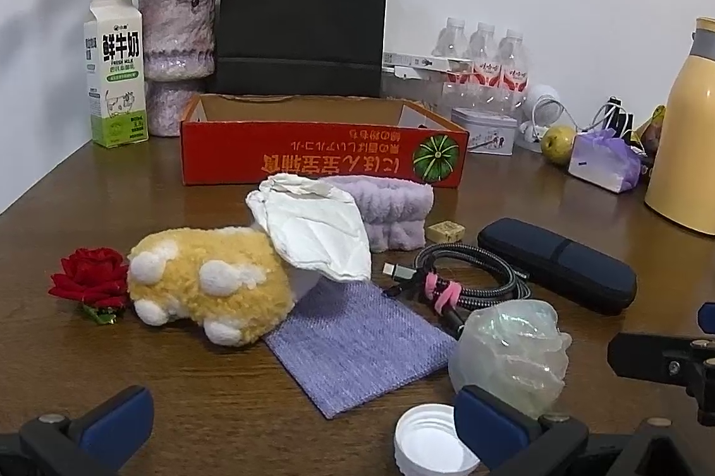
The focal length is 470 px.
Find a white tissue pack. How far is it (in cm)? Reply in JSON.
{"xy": [317, 226], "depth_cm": 27.3}
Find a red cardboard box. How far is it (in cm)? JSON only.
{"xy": [323, 150], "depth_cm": 49.7}
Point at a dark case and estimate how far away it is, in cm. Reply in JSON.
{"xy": [557, 264], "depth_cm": 32.7}
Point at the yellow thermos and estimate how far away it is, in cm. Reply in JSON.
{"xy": [699, 131], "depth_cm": 45.5}
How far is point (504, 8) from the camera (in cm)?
73.2
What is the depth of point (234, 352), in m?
0.257
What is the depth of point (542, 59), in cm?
78.2
